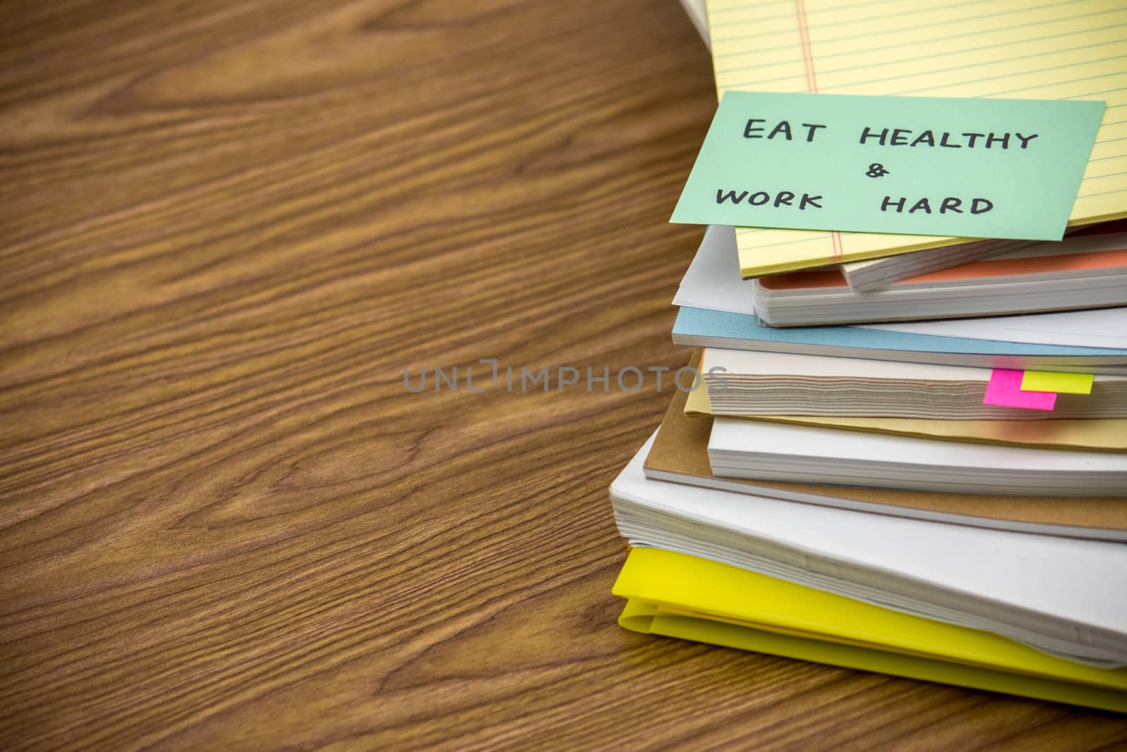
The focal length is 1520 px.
Along the camera's viewing axis, the green sticky note @ (890, 165) is 0.49 metres out.
The distance from the camera to point (1001, 277) is 0.46 metres.
Out of point (756, 550) and point (153, 470), the one further from the camera is point (153, 470).
